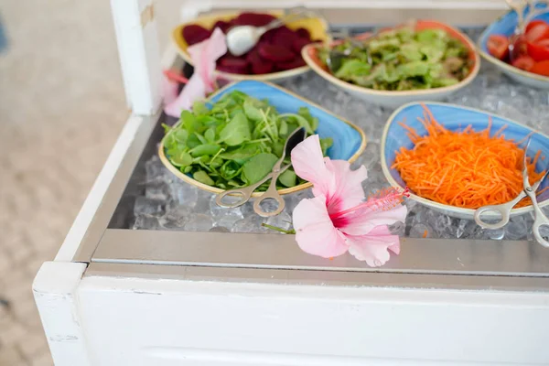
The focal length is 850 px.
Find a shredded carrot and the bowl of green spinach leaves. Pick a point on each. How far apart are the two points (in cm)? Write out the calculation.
Shredded carrot: pixel (464, 166), depth ≈ 109.8 cm
Bowl of green spinach leaves: pixel (250, 137), depth ≈ 113.0 cm
Gap in the image plane ≈ 28.2 cm
Depth gap = 113.0 − 109.8 = 3.2 cm
Total distance = √(gap in the image plane² + depth gap²) = √(28.2² + 3.2²) = 28.4 cm
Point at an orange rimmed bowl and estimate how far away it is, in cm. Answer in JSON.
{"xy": [396, 95], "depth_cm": 124.2}
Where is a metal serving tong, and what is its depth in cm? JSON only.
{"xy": [272, 176], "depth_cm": 106.5}
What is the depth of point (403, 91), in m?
1.241
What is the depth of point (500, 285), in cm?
97.3
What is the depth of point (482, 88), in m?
1.350
